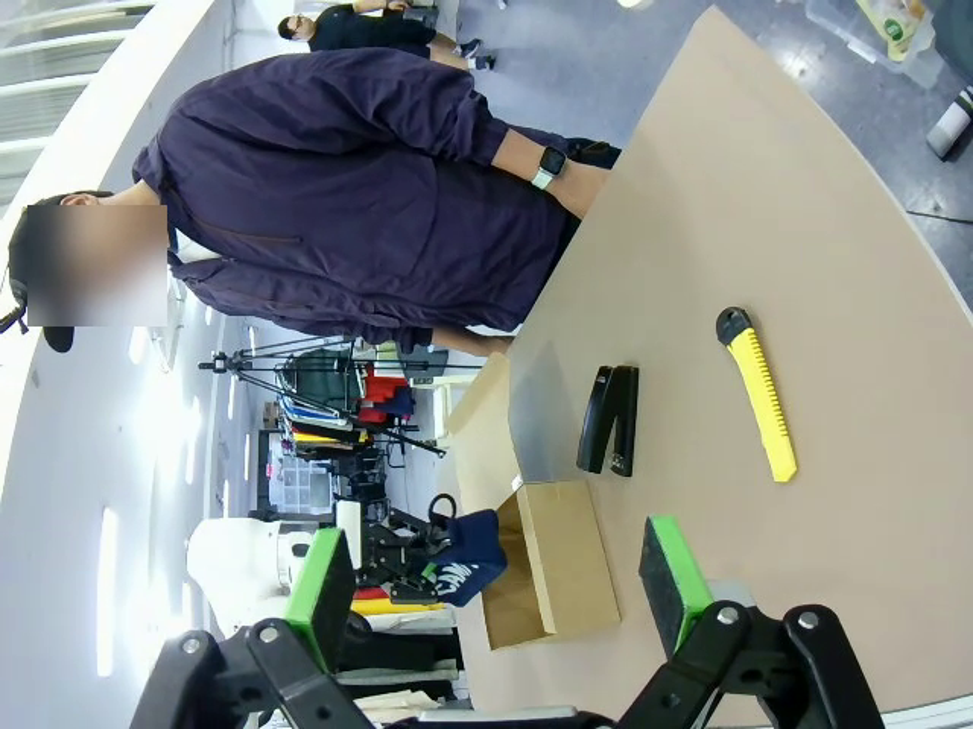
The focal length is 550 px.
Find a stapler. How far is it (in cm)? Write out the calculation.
Position in the image: (608, 421)
Opposite edges: (584, 417), (636, 422)
Size in pixels = √((636 - 584)² + (422 - 417)²) = 52 px
True size ≈ 5.6 cm
Depth = focal length × true size / size in pixels = 550 × 5.6 / 52 = 59.2 cm
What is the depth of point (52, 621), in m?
1.903
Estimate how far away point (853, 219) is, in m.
0.310
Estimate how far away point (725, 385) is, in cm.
44.2
